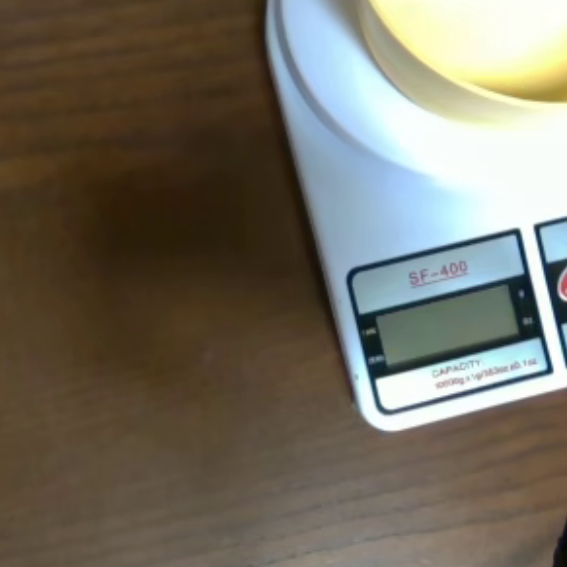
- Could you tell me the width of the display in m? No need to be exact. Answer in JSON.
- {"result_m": 0.02}
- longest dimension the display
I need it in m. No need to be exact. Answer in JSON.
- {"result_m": 0.05}
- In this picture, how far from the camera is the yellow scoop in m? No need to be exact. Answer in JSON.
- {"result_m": 0.22}
